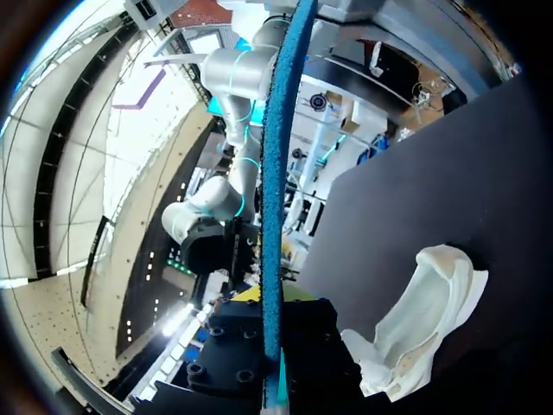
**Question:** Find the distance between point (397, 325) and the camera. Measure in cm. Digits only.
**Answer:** 16.6

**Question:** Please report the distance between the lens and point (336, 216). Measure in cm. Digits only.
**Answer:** 79.4

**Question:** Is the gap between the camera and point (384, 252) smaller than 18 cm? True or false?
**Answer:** False.

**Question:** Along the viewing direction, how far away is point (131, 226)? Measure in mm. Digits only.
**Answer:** 4293

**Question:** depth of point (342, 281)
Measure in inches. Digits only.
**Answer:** 20.4

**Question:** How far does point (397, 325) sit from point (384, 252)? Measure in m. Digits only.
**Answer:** 0.235

